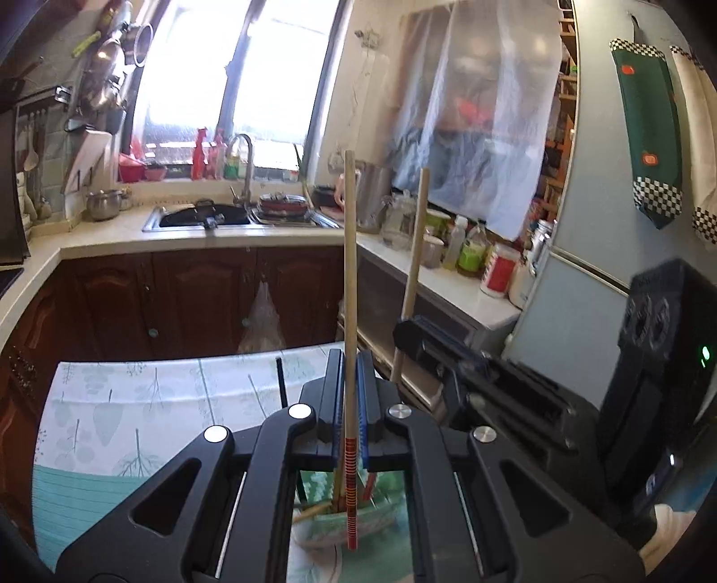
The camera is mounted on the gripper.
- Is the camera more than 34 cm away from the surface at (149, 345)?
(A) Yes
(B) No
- A
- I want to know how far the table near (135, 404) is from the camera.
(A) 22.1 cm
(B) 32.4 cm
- B
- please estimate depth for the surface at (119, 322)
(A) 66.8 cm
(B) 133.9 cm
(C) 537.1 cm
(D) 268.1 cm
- A
